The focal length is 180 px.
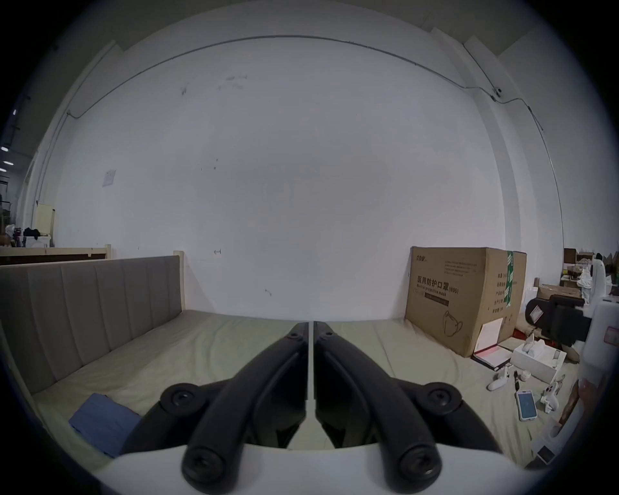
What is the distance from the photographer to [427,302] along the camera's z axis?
906 millimetres

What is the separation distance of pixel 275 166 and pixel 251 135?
1.014 ft

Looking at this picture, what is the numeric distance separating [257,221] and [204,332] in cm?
68.7

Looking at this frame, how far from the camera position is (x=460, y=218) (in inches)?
45.37

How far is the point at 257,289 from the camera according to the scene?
1.06 meters

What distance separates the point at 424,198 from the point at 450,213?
10.93 inches

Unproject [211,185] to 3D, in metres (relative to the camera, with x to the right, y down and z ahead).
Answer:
(-0.635, -0.410, 1.034)

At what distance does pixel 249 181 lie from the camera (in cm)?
105.3

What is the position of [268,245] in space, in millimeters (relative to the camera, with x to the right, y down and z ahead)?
(-245, -18, 1062)

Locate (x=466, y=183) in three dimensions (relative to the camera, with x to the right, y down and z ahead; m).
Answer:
(1.380, -0.569, 1.159)

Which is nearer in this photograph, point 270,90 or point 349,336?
point 349,336

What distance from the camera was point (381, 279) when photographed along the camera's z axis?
1.11m

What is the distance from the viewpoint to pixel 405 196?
3.695 feet

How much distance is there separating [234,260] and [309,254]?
45.1 cm

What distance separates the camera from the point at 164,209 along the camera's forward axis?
100.5 cm

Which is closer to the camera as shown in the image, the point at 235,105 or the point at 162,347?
the point at 162,347

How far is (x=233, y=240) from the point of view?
1.05 m

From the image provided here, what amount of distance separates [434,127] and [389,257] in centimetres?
127.5

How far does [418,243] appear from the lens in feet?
3.71

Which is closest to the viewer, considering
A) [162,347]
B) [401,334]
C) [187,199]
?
[162,347]

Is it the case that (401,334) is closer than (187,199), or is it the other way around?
(401,334)

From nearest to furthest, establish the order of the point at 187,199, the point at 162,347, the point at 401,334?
the point at 162,347 < the point at 401,334 < the point at 187,199

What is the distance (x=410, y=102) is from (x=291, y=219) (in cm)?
153.1
